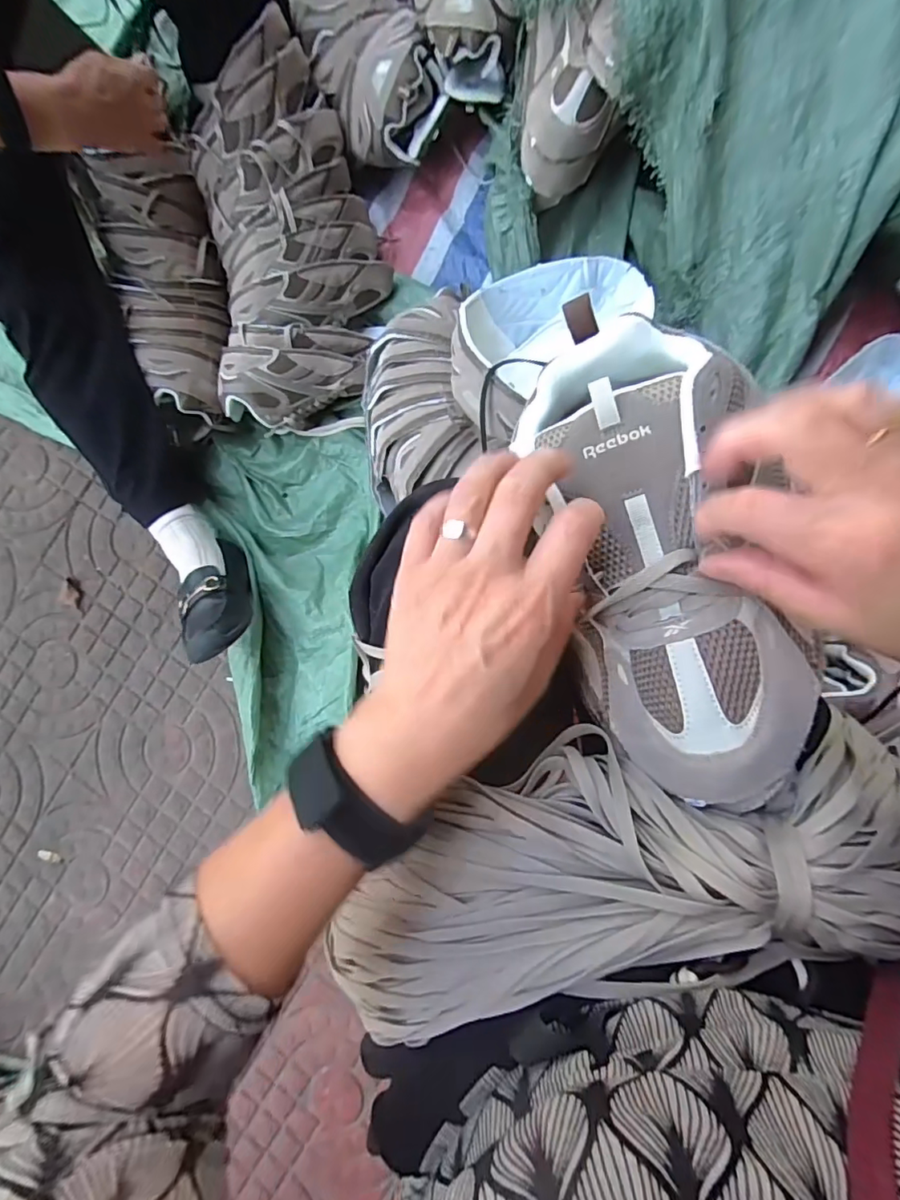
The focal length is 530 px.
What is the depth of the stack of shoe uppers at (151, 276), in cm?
74.2
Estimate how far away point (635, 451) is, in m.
0.246
